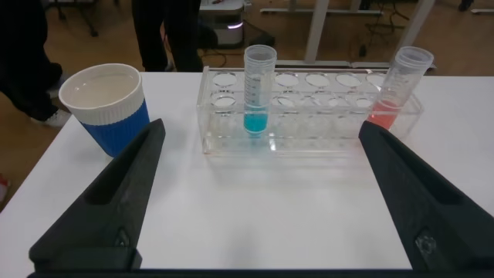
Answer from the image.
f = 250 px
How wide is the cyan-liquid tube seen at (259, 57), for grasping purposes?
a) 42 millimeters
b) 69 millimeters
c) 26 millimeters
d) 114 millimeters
c
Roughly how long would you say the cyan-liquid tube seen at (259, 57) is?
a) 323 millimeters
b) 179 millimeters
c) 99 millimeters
c
